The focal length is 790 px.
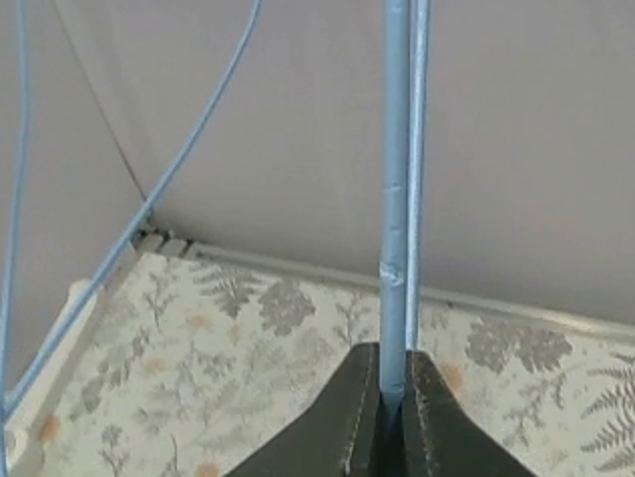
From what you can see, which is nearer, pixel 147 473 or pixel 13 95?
pixel 147 473

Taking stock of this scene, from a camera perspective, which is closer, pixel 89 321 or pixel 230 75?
pixel 230 75

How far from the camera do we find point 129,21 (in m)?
0.696

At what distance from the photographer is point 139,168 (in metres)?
0.840

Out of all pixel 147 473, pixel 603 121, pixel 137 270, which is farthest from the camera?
pixel 137 270

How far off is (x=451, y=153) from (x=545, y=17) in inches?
5.95

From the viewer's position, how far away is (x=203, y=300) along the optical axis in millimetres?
778

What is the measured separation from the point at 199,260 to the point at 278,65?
24.7 cm

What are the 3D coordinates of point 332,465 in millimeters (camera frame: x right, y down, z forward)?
(2, 25, 86)

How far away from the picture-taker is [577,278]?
68.9 cm

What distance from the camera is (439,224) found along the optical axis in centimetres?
71.2

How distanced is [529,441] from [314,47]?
13.92 inches

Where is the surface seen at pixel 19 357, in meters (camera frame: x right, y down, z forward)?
(-0.273, 0.110, 0.752)

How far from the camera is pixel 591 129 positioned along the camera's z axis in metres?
0.575

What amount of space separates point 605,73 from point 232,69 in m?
0.305

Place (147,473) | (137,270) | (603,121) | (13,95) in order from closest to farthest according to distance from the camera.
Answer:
(603,121) < (147,473) < (13,95) < (137,270)

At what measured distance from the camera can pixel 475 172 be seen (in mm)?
652

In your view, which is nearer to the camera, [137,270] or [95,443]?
[95,443]

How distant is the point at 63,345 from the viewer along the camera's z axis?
0.747 meters

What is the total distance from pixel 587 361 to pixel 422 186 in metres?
0.206

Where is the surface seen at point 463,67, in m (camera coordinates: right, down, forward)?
(0.109, -0.127, 0.585)

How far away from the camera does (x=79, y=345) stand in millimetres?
754

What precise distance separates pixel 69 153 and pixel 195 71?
15.8cm
